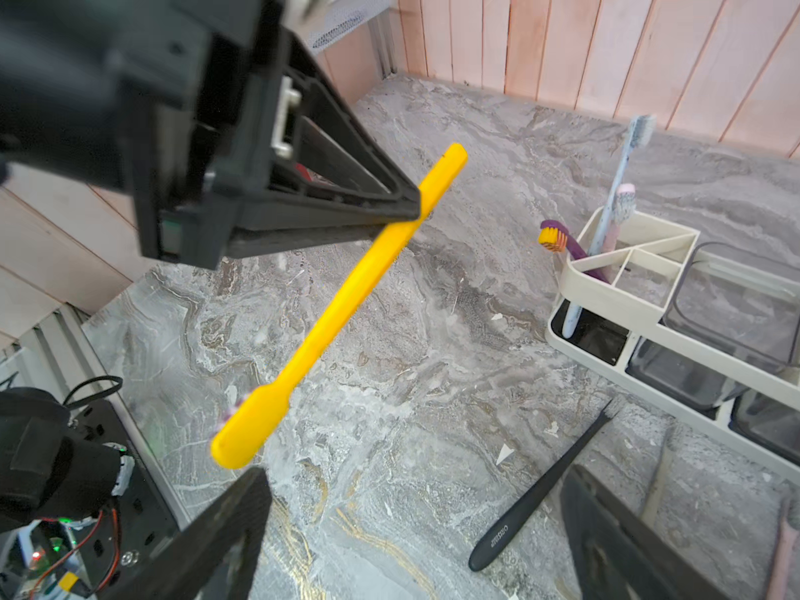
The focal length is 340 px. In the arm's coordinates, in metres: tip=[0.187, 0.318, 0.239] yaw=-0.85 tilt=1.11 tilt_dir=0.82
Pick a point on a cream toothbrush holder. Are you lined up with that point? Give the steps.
Cream toothbrush holder: at (613, 301)
Where the gripper would land if lowered vertically: (474, 536)
Error right in the picture ≈ 0.125 m
Error up in the picture ≈ 0.134 m
Picture right, in the arm's axes = (cos(yaw), sin(yaw)) = (cos(-0.85), sin(-0.85)) = (0.660, -0.751)
Picture up, in the arm's axes = (-sin(yaw), cos(yaw)) = (0.751, 0.660)
Move = error right · picture right + error up · picture up = 0.125 · (0.660, -0.751) + 0.134 · (0.751, 0.660) = (0.183, -0.005) m
Goal = tip + move = (0.187, 0.318) + (0.183, -0.005) = (0.370, 0.313) m
Distance to move = √(0.183² + (-0.005)²) = 0.183 m
Lined up (within 0.02 m)? 0.183 ≥ 0.02, so no
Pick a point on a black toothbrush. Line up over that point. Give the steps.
Black toothbrush: at (538, 499)
Where the gripper would land if lowered vertically: (474, 536)
Error right in the picture ≈ 0.054 m
Error up in the picture ≈ 0.023 m
Picture right, in the arm's axes = (cos(yaw), sin(yaw)) = (cos(-0.85), sin(-0.85)) = (0.660, -0.751)
Picture up, in the arm's axes = (-sin(yaw), cos(yaw)) = (0.751, 0.660)
Move = error right · picture right + error up · picture up = 0.054 · (0.660, -0.751) + 0.023 · (0.751, 0.660) = (0.053, -0.025) m
Goal = tip + move = (0.187, 0.318) + (0.053, -0.025) = (0.240, 0.293) m
Distance to move = √(0.053² + (-0.025)²) = 0.059 m
Lined up before moving (within 0.02 m)? 0.059 ≥ 0.02, so no
